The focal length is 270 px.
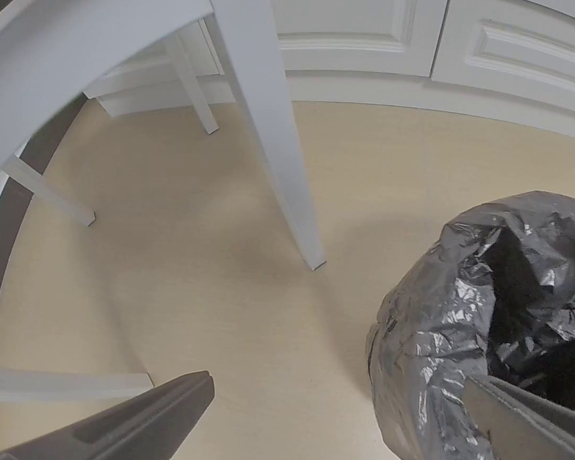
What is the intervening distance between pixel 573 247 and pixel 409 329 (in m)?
0.14

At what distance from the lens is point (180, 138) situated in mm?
580

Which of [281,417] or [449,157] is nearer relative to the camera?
[281,417]

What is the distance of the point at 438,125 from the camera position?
46.9 centimetres

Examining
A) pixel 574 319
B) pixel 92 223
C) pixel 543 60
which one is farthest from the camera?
pixel 92 223

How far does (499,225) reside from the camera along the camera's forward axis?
0.437ft

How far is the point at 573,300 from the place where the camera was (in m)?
0.14

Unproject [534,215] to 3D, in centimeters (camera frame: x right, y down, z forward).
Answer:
(15.6, -1.1, 13.1)

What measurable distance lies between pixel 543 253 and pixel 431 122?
0.43 metres

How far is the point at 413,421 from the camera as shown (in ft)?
0.37

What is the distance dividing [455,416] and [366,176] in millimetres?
400

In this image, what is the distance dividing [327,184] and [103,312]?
46.3cm

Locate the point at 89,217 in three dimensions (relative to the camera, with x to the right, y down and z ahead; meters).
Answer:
(-0.423, -0.030, 0.526)

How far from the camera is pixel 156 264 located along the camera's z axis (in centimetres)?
46.1

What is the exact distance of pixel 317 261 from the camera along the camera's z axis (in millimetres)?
377

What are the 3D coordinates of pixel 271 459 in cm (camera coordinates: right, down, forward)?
(-3.3, 30.9, 30.3)

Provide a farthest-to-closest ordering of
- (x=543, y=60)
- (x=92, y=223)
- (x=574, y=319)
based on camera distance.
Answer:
(x=92, y=223), (x=543, y=60), (x=574, y=319)

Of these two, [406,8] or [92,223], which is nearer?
[406,8]

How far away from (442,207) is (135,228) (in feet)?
1.82

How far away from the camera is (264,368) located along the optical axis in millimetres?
357

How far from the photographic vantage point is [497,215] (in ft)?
0.45

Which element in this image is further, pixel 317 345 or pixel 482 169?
pixel 482 169
